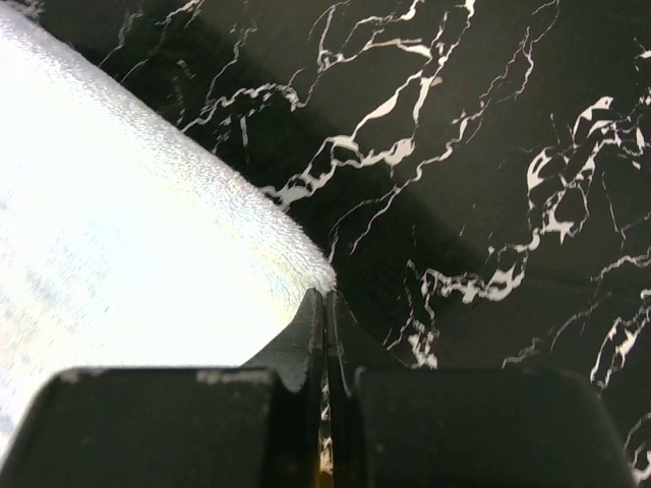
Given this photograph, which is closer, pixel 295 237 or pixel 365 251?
pixel 295 237

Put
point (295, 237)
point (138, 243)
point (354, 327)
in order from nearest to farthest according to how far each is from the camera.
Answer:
1. point (354, 327)
2. point (295, 237)
3. point (138, 243)

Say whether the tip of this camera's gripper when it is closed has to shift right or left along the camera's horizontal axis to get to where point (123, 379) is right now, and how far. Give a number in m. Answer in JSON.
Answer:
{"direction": "left", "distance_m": 0.016}

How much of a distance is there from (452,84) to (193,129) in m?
0.16

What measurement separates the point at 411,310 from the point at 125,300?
175 mm

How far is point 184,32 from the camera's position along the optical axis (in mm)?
243

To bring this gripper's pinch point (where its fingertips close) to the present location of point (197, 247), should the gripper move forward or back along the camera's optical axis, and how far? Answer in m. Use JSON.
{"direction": "forward", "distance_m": 0.074}

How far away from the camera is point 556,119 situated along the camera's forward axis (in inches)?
9.86

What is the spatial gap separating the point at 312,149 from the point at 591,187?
0.18m

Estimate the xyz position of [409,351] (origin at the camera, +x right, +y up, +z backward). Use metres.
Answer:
(0.051, -0.065, -0.252)

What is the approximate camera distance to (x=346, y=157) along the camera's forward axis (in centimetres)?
24.8

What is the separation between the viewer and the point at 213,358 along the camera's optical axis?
23.7cm

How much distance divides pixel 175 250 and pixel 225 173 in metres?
0.08

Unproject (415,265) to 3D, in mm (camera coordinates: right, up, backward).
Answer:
(54, -11, -251)

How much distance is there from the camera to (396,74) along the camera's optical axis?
247 millimetres

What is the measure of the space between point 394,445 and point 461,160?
0.24 metres

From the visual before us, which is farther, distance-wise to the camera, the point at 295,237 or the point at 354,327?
the point at 295,237

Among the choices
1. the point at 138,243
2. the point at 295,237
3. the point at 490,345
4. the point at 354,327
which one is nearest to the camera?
the point at 354,327

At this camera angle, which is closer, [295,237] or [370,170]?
[295,237]

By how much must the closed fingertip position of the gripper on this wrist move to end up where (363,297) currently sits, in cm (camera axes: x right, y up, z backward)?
(2.3, -1.1, -10.1)

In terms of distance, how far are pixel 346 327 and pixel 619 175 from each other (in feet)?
0.80

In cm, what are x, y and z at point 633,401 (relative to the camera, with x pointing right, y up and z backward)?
(19.8, -10.0, -25.7)

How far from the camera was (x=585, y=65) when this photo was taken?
9.84 inches

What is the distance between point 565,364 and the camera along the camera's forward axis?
0.836 feet

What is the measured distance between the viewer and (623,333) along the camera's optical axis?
10.05 inches

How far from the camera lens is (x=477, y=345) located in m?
0.25

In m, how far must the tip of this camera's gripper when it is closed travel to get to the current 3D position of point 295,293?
0.02
